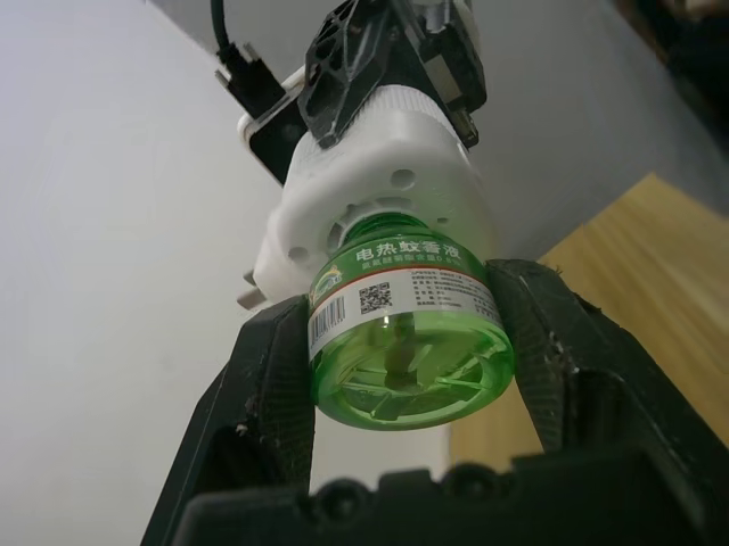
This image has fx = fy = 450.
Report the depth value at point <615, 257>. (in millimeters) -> about 465 millimeters
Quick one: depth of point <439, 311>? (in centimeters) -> about 7.8 centimeters
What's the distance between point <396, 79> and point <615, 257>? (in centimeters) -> about 41.1 centimeters
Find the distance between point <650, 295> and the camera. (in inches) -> about 15.3 inches
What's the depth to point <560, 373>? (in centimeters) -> about 6.6 centimeters
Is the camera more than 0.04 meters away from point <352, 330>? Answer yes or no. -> yes
